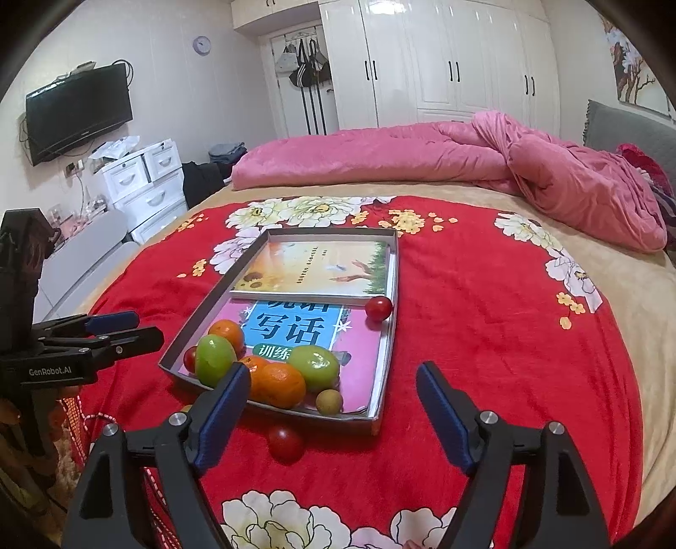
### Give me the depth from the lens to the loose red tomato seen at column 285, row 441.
Approx. 17.7cm.

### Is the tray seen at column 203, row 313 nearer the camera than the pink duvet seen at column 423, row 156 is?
Yes.

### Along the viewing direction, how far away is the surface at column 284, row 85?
Approx. 247.9cm.

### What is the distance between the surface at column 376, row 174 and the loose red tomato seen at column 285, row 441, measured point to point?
Approx. 69.6cm.

